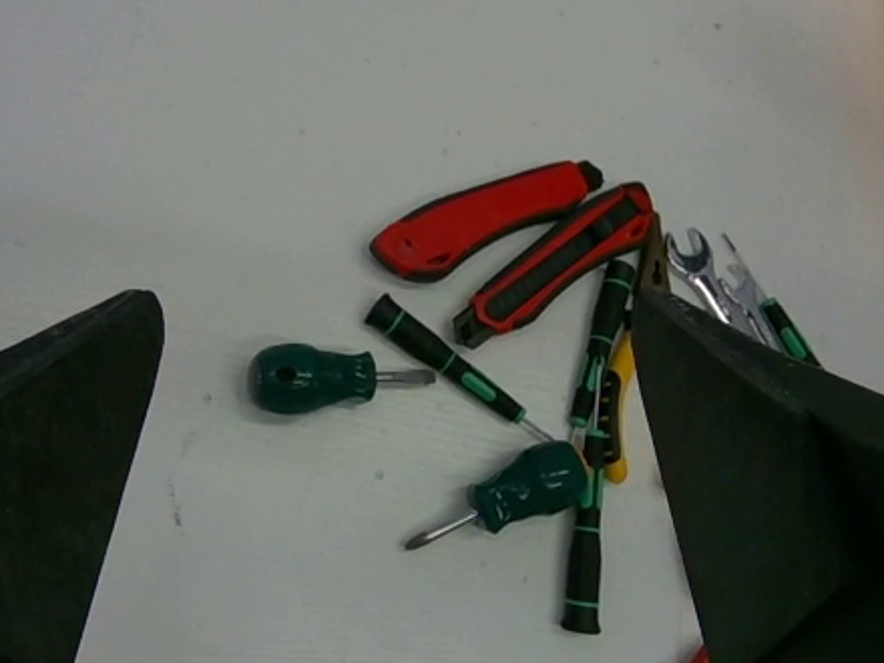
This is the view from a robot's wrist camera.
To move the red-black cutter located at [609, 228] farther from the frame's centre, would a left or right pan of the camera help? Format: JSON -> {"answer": "left"}
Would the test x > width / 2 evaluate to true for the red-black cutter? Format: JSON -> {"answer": "yes"}
